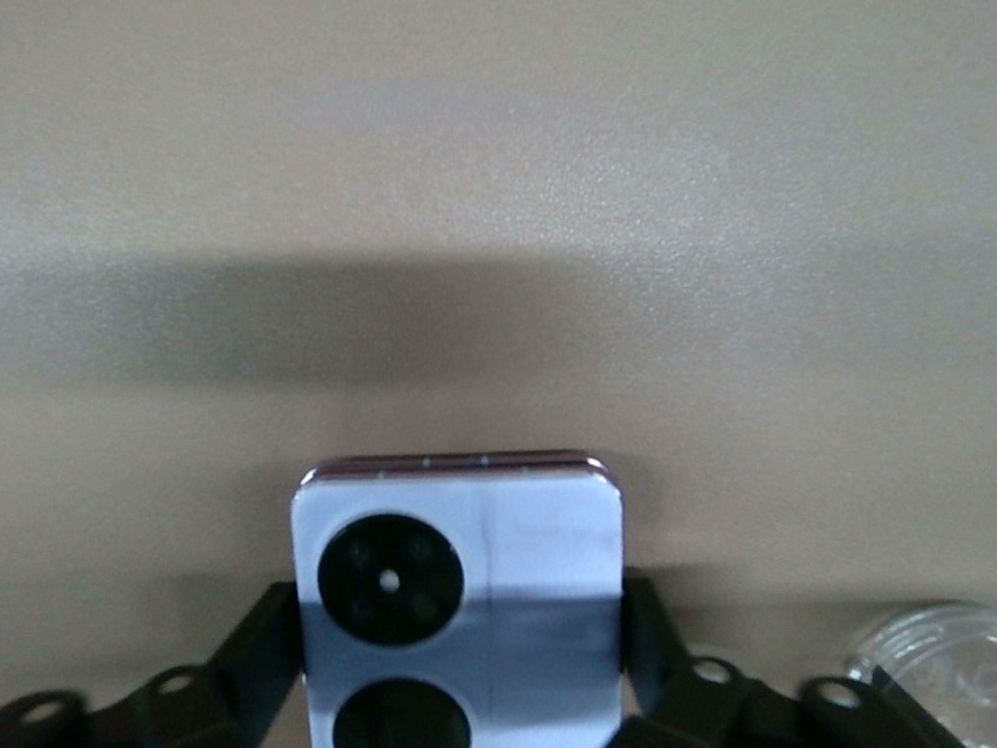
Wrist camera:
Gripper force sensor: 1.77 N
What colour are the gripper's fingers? Black
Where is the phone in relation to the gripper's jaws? Between the two jaws
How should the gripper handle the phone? Hold it gently but securely by its side edges, without pressing on the camera lenses.
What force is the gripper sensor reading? The gripper force sensor reads 1.77 N.
